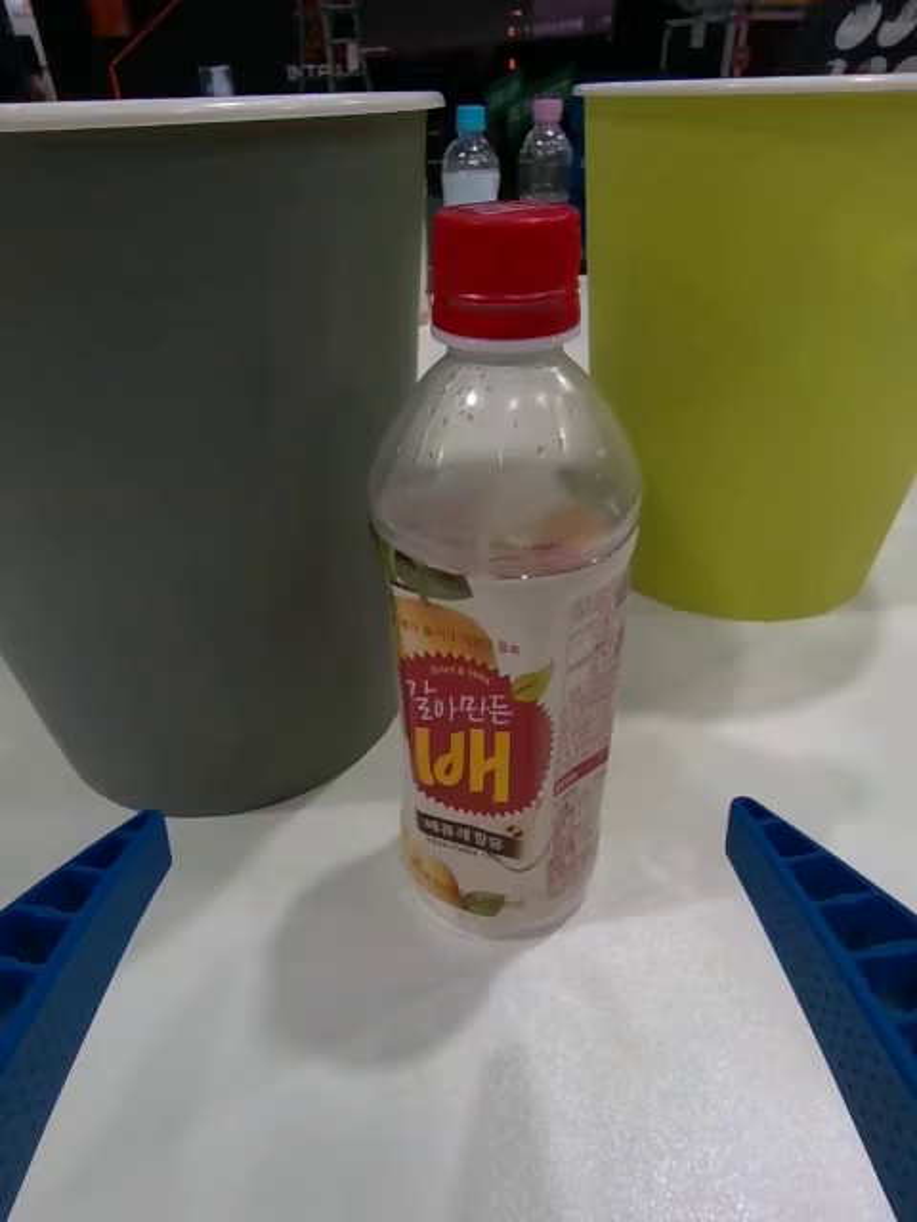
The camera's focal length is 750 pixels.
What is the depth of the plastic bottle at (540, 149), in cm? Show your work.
Actual size ≈ 5.9 cm
Edges: (520, 149), (572, 149)
Size in pixels = 572 - 520 = 52 px
Depth = focal length · actual size / size in pixels = 750 · 5.9 / 52 = 85.1 cm
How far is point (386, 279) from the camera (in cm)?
21.2
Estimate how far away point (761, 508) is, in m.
0.346
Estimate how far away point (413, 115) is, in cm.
19.9
